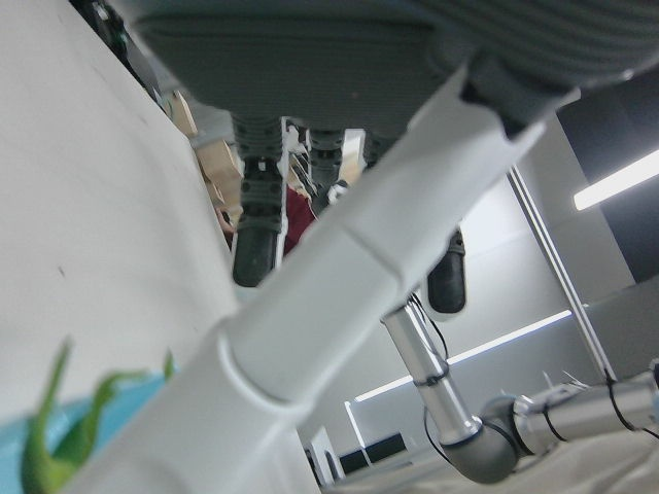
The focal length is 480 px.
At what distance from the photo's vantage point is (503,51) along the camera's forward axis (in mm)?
64

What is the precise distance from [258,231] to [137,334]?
1.141 ft

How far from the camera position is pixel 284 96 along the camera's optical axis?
0.090 meters

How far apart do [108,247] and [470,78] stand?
49.8cm

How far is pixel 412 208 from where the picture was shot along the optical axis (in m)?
0.066

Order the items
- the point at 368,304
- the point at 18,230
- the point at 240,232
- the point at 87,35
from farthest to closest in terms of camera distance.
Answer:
the point at 87,35
the point at 18,230
the point at 240,232
the point at 368,304

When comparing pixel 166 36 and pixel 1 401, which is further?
pixel 1 401

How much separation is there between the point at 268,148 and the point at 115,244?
0.397m

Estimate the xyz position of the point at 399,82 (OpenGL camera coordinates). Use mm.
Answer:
(12, 29, -86)

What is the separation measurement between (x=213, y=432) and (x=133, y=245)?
551 millimetres

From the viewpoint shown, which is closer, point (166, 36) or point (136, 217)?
point (166, 36)

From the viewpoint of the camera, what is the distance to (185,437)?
0.200 feet

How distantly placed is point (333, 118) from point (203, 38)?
2.9cm

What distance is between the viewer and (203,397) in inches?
2.46

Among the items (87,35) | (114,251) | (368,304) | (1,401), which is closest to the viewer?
(368,304)

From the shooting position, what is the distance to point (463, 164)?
0.068 metres

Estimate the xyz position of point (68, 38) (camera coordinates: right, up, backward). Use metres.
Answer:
(-0.352, 0.277, -0.636)

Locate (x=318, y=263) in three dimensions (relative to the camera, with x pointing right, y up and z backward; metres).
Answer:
(-0.002, -0.003, -0.065)

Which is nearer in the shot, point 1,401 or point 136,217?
point 1,401

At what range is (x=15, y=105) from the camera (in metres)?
0.434

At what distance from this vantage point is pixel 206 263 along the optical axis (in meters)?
0.862

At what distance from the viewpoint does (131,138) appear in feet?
2.377

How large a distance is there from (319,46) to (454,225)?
3.7cm
